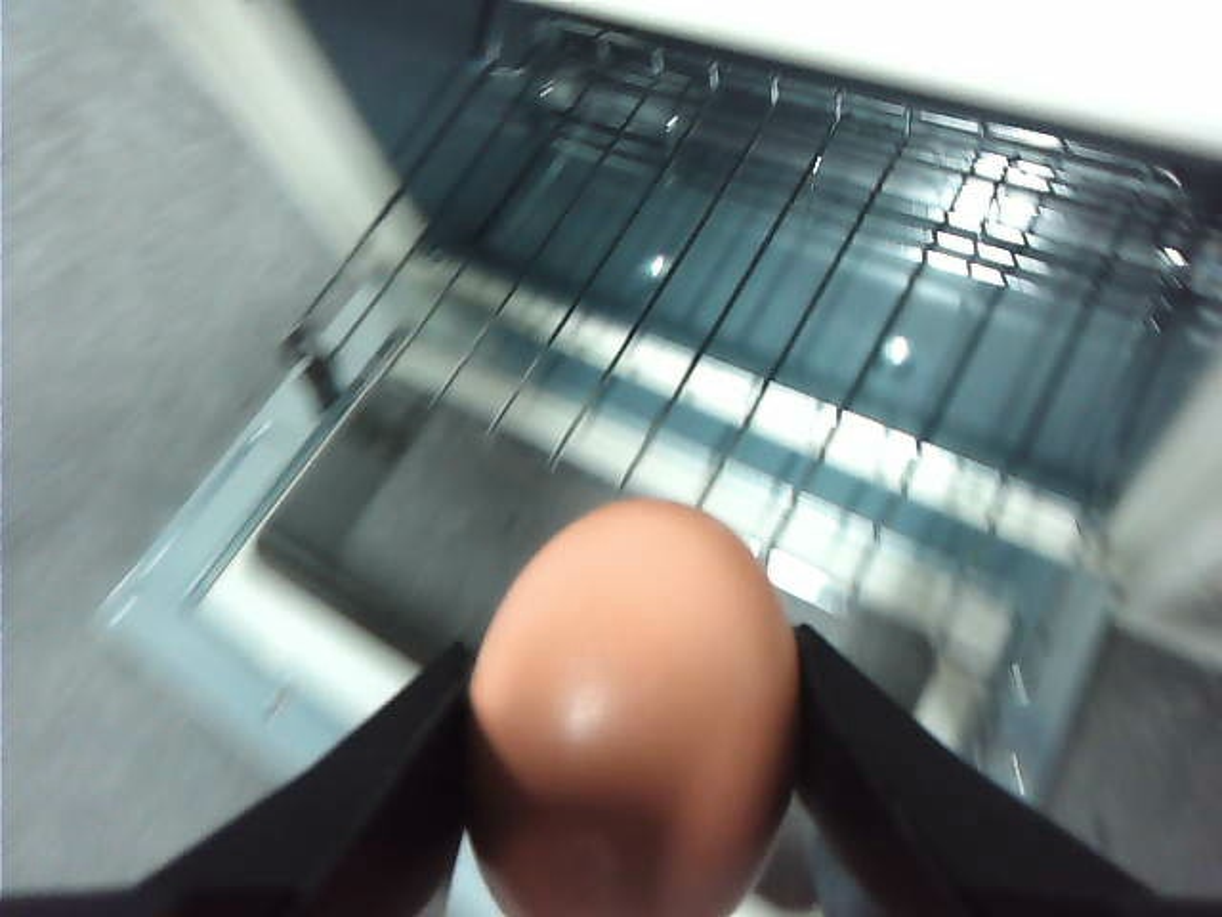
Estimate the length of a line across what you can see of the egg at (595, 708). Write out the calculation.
True size ≈ 3.8 cm
Edges: (472, 708), (797, 708)
Apparent size = 797 - 472 = 325 px
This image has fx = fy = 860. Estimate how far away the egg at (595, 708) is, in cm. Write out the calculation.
Depth = focal length * true size / apparent size = 860 * 3.8 / 325 = 10.1 cm
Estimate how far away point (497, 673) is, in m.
0.101
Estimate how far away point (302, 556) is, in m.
0.350
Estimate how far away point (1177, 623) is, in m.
0.233
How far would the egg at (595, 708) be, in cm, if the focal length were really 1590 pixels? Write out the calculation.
Depth = focal length * true size / apparent size = 1590 * 3.8 / 325 = 18.6 cm
